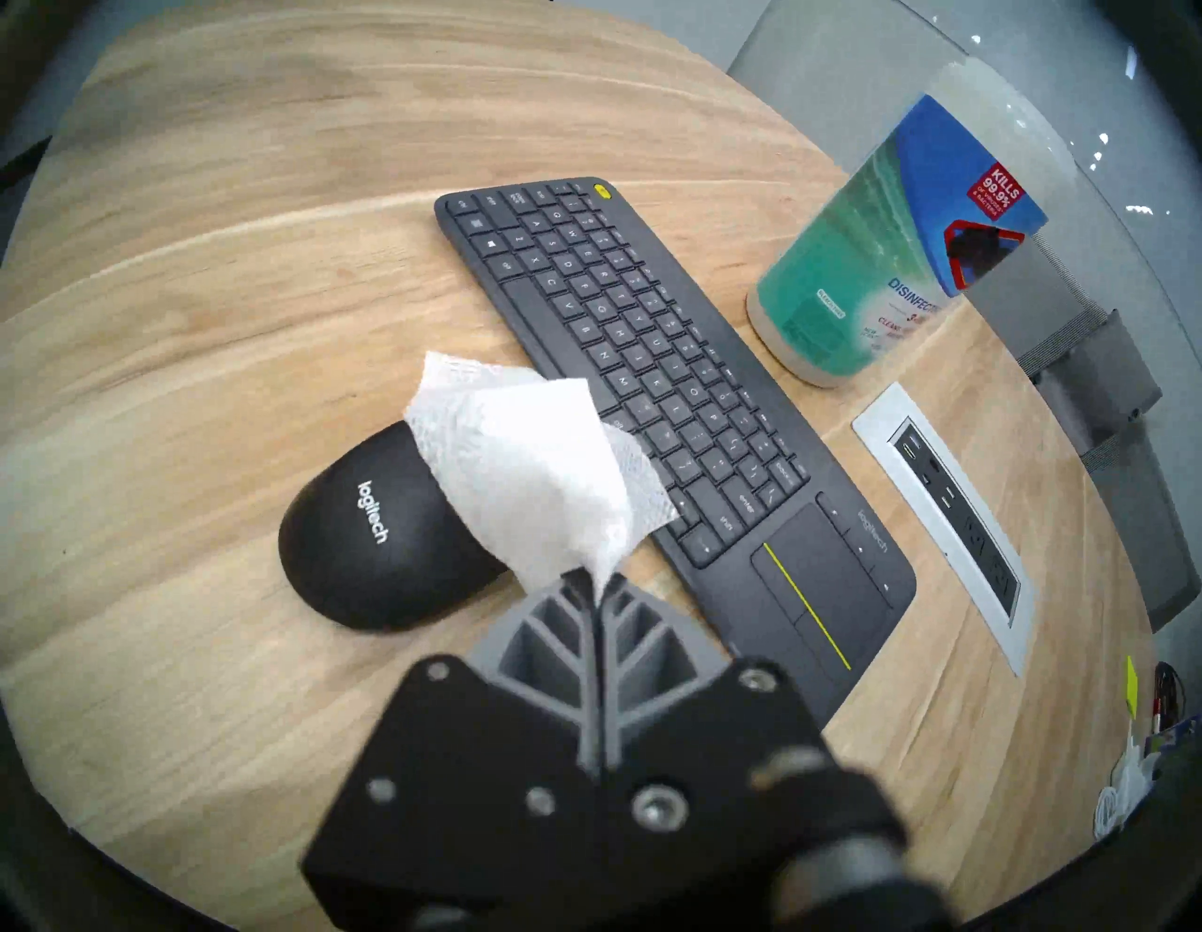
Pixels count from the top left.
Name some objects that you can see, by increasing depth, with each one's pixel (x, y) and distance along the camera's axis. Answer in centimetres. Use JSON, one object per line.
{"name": "black computer mouse", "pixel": [373, 541], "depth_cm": 13.7}
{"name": "disinfecting wipes canister", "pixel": [973, 170], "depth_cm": 19.1}
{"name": "black keyboard", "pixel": [778, 548], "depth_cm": 22.6}
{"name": "power outlet panel", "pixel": [909, 450], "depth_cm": 35.2}

